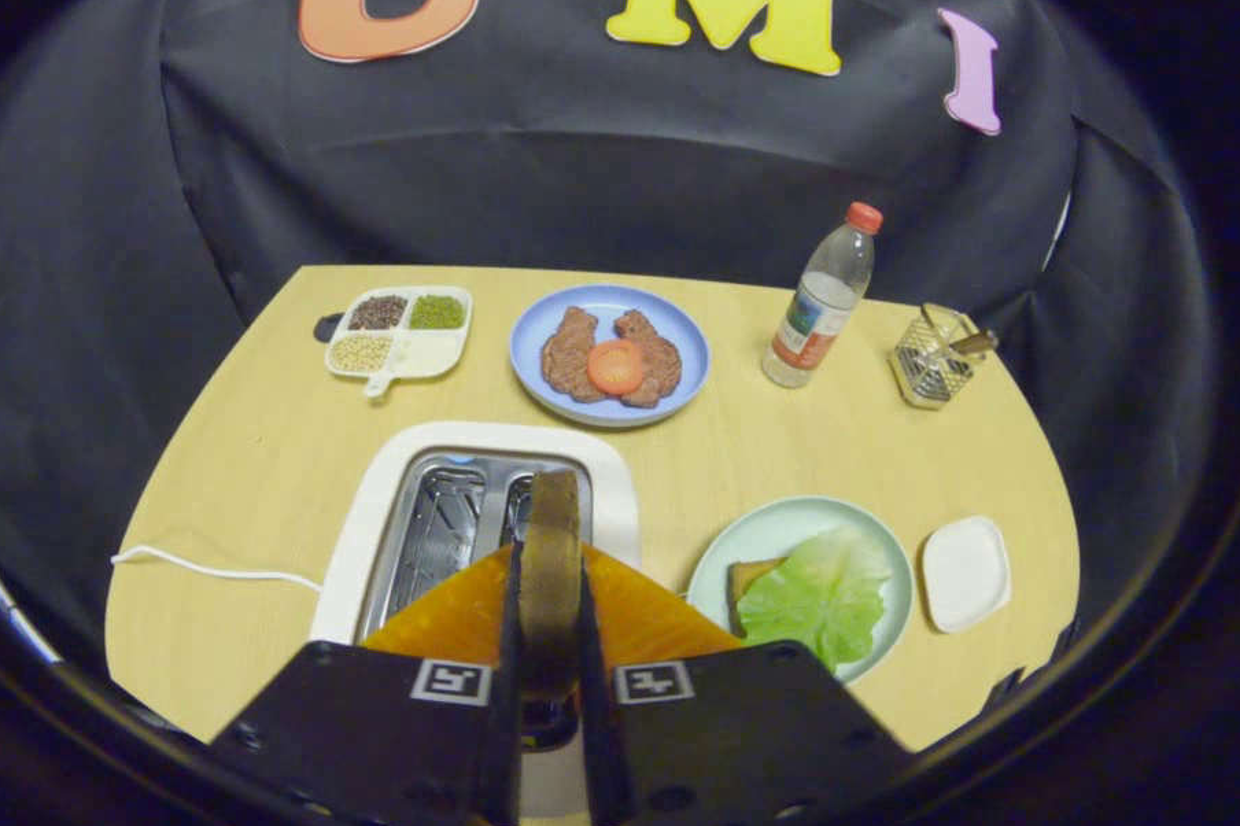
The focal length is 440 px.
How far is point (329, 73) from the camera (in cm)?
45.3
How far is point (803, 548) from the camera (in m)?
0.274
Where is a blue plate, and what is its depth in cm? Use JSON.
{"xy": [601, 298], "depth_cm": 51.2}
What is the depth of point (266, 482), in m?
0.329
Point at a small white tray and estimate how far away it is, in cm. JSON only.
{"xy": [424, 350], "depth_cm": 44.4}
